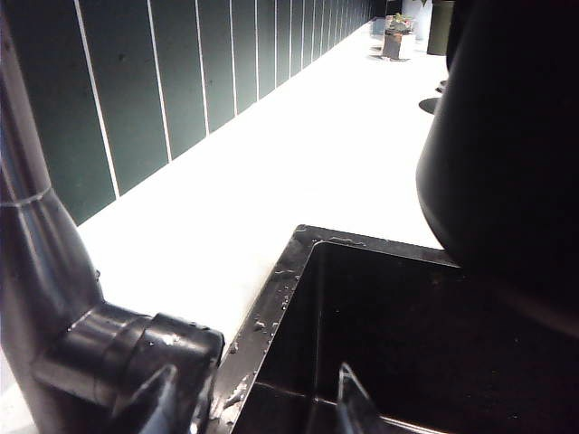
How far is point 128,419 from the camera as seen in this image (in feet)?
0.257

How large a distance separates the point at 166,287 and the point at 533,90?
0.965 feet

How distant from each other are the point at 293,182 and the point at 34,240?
0.362 m

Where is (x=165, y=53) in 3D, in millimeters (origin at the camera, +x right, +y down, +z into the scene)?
(-113, -141, 353)

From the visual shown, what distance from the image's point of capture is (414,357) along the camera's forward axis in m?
0.407

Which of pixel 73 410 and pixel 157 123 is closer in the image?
pixel 73 410

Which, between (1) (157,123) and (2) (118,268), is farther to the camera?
(1) (157,123)

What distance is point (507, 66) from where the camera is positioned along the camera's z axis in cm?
8.6

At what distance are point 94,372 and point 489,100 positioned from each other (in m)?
0.159

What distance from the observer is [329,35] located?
95.8 centimetres

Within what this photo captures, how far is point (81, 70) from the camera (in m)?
0.268

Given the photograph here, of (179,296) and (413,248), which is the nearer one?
(179,296)

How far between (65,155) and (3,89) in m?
0.153

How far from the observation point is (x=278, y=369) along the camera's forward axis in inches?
11.69

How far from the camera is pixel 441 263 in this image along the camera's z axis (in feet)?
1.171

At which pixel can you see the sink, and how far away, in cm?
(298, 272), 33.8 cm

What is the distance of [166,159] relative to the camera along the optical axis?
15.11 inches

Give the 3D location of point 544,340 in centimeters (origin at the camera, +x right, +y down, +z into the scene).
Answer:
(21.6, 10.7, 36.1)
